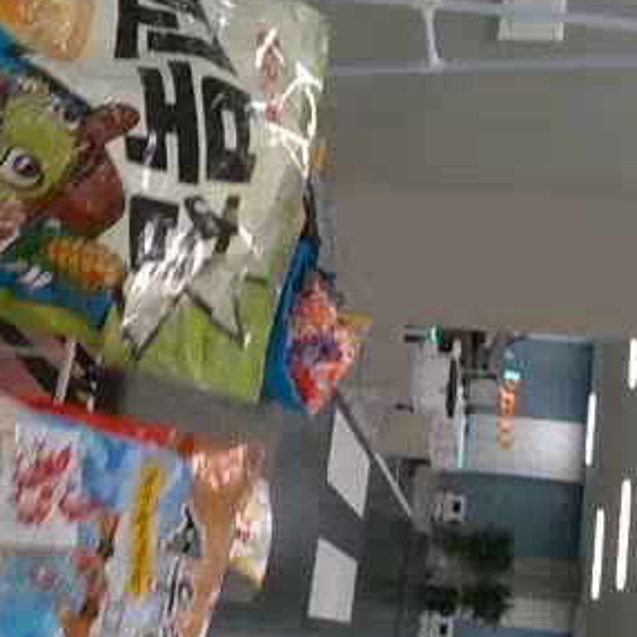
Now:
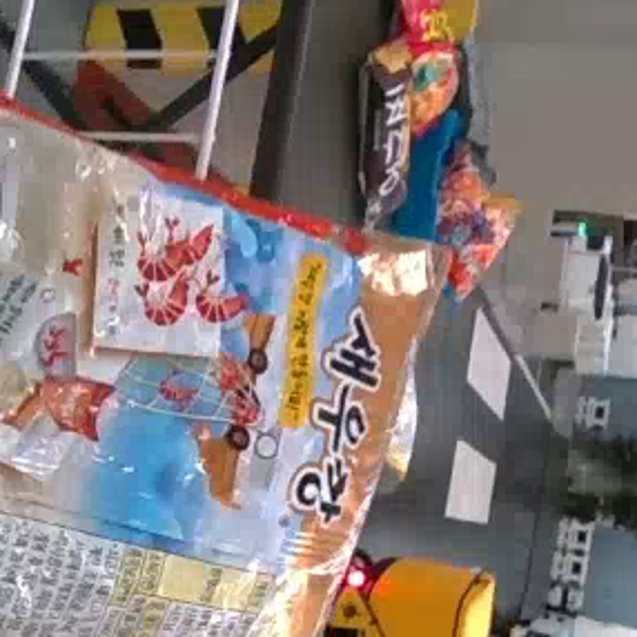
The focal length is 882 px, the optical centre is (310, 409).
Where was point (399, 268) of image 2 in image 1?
[222, 463]
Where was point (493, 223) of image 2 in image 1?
[340, 343]
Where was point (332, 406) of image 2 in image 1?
[167, 579]
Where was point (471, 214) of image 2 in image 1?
[319, 336]
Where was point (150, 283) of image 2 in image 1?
[21, 494]
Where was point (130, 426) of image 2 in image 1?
[3, 606]
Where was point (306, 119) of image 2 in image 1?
hidden
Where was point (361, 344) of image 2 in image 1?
[190, 528]
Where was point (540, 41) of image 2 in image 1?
[380, 181]
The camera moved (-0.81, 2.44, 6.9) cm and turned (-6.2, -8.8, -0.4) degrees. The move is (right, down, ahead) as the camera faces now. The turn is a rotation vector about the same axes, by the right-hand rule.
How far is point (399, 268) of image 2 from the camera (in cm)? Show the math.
Match in image 1: (222, 463)
Lens distortion: small
Without the rotation = (222, 463) rotated by (6.2, 8.8, 0.4) degrees = (358, 367)
Disparity in y = 367 - 268 = 99 px
Pixels from centre = 367 - 409 = -42 px
Depth = (focal length × move down - pixels from centre × move ahead) / disparity = (882 × 2.44 - (-42) × 6.9) / 99 = (2152.08 - (-289.8)) / 99 = 2441.88 / 99 = 24.7 cm
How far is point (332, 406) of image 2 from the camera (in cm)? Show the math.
Match in image 1: (167, 579)
Lens distortion: small
Without the rotation = (167, 579) rotated by (6.2, 8.8, 0.4) degrees = (304, 479)
Disparity in y = 479 - 406 = 73 px
Pixels from centre = 479 - 409 = 70 px
Depth = (focal length × move down - pixels from centre × move ahead) / disparity = (882 × 2.44 - 70 × 6.9) / 73 = (2152.08 - 483) / 73 = 1669.08 / 73 = 22.9 cm
